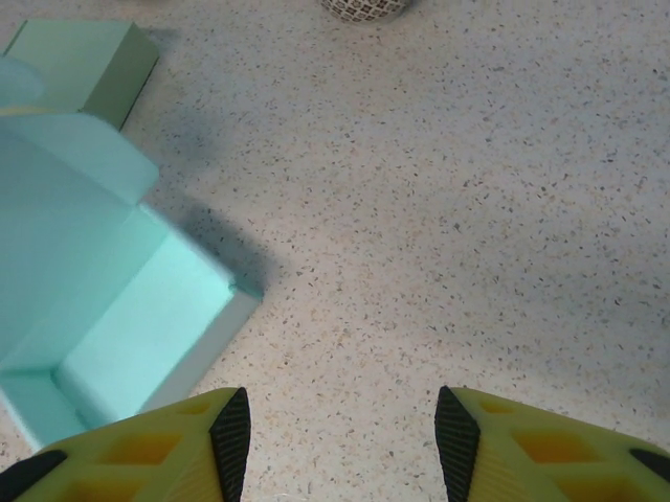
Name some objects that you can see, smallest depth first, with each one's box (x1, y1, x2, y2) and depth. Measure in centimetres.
1. open mint green box: [0, 113, 260, 449]; 31.3 cm
2. closed green box: [5, 19, 158, 129]; 36.1 cm

